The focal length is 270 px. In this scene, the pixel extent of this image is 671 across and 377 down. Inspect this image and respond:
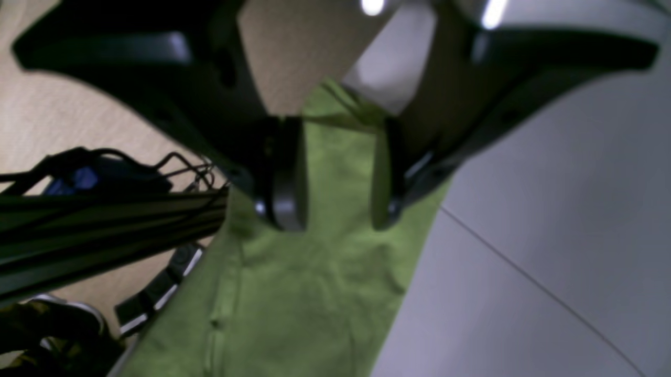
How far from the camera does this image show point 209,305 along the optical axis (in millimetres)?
192

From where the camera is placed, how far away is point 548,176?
19.6 centimetres

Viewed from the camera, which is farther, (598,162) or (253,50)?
(253,50)

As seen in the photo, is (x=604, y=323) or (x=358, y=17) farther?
(x=358, y=17)

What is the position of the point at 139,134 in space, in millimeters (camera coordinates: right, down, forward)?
(-665, -179, 951)

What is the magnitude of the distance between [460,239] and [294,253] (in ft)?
0.40

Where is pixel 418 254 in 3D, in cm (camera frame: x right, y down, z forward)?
(6.0, 4.9, 19.5)

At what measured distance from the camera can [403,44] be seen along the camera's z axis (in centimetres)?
20.4

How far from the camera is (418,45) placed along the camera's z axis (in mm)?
203

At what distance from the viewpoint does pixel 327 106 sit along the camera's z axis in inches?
7.66

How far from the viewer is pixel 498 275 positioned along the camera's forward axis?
0.638 ft

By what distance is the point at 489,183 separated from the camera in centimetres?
19.7

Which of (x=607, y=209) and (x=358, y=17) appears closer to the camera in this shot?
(x=607, y=209)

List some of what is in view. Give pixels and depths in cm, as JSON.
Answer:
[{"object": "T-shirt", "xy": [294, 294], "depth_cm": 19.7}]

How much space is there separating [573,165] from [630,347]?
138 mm

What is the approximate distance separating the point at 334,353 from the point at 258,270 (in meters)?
0.08

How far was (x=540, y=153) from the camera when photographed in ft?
0.65

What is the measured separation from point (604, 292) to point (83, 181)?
43.7cm
